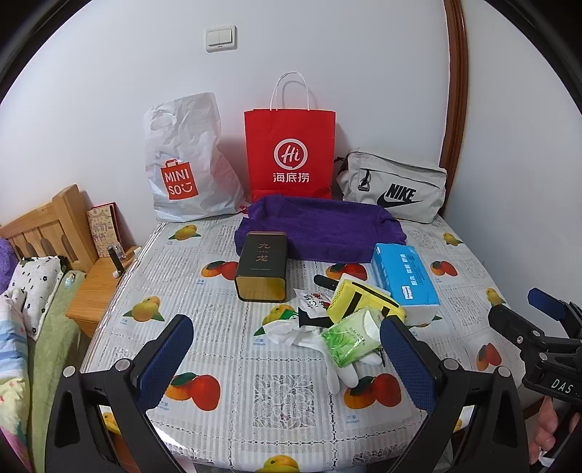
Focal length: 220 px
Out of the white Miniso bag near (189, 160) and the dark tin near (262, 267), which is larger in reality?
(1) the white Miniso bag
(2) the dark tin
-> (1)
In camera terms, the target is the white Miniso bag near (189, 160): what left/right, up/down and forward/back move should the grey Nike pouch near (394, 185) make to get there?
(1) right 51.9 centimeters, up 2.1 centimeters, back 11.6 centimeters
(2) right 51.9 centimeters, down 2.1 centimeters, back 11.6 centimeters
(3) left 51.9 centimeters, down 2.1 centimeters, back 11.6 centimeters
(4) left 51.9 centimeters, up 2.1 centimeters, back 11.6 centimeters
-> (4)
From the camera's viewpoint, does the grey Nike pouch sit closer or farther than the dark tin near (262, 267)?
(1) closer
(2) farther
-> (2)
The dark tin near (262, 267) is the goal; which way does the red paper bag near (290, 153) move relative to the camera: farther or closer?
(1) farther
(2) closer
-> (2)
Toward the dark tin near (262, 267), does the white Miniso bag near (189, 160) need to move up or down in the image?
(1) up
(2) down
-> (2)
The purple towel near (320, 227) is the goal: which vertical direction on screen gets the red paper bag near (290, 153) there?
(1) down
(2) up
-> (1)
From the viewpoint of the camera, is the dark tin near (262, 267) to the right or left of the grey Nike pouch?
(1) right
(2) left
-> (2)
